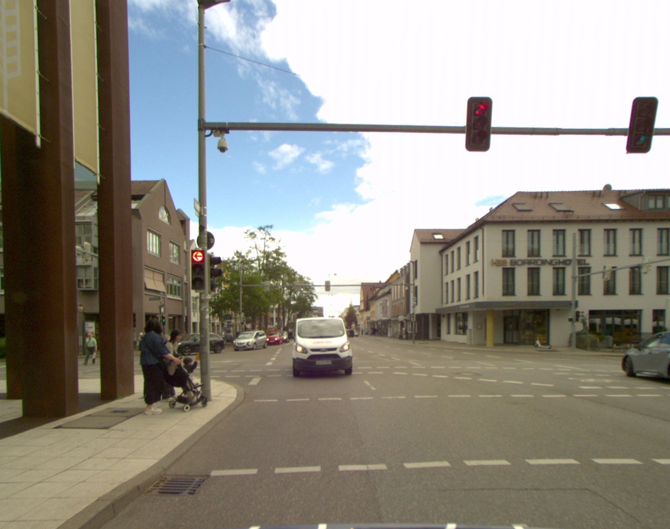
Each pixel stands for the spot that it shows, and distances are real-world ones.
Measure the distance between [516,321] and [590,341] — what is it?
6.60 meters

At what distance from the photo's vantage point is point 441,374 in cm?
1250

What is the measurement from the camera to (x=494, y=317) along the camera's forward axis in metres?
32.4

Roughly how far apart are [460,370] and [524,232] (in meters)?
23.2

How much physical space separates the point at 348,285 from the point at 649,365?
28295mm

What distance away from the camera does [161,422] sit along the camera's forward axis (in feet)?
20.6

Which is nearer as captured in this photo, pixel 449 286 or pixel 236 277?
pixel 236 277

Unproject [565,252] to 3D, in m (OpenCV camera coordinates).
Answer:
(19.23, -0.75, 33.23)

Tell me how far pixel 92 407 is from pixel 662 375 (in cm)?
1475

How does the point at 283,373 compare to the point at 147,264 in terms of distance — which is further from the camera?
the point at 147,264

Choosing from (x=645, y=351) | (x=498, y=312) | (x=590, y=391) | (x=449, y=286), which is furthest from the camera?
(x=449, y=286)

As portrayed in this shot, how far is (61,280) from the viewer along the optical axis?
6.39m

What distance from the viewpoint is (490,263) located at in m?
32.9

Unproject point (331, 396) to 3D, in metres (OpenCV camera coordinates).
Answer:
(-0.07, 3.29, 9.08)

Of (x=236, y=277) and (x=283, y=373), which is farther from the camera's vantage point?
(x=236, y=277)

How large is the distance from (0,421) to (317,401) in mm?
5969

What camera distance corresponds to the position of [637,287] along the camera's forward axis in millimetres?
32909

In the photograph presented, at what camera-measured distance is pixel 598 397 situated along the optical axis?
8588 millimetres

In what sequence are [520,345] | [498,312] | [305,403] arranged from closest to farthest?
[305,403], [520,345], [498,312]

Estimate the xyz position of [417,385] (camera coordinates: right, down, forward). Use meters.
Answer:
(2.27, 3.34, 10.14)

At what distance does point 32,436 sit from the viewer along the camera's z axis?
5.33 m

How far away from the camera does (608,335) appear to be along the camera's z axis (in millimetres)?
30356

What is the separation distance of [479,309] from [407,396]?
29.3m
